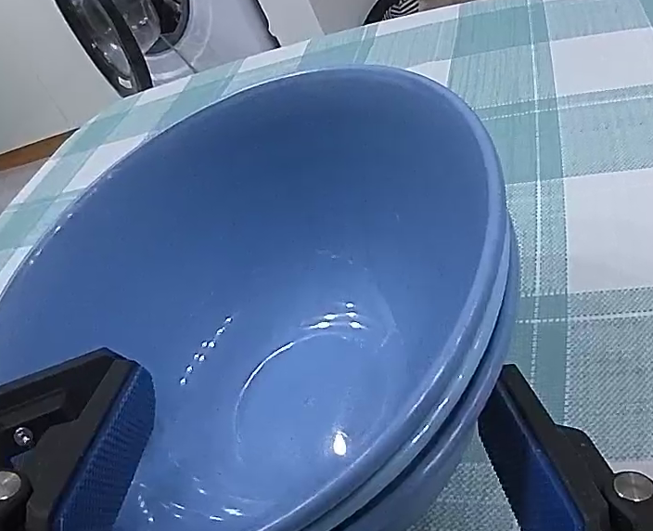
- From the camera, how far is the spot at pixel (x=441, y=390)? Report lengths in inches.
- 3.6 inches.
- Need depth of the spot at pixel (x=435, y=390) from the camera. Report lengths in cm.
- 9.1 centimetres.
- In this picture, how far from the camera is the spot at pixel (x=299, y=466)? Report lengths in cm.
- 17.3 centimetres.
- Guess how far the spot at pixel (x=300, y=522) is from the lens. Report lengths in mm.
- 86 millimetres.
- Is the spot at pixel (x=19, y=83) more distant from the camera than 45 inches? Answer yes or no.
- Yes.
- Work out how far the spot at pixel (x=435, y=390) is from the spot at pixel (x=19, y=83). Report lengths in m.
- 2.245 metres.
